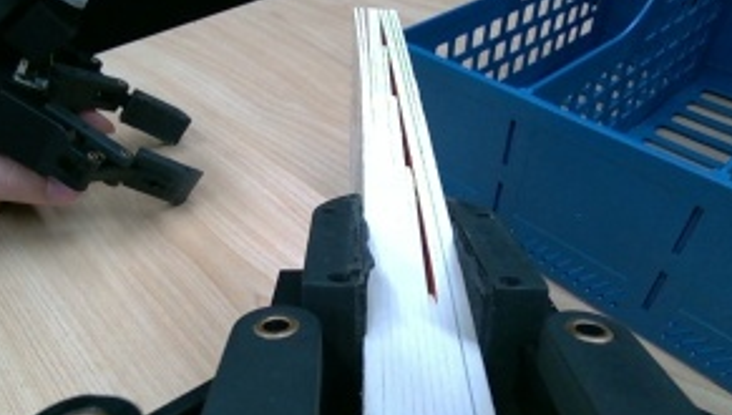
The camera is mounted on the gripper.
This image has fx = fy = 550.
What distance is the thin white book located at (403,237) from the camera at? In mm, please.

around 110 millimeters

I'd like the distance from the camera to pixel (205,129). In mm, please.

around 384 millimeters

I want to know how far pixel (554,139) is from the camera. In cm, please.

around 23.6 centimeters

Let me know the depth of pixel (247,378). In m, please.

around 0.062 meters

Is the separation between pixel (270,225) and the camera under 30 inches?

yep

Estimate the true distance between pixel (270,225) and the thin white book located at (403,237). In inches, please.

around 8.2 inches

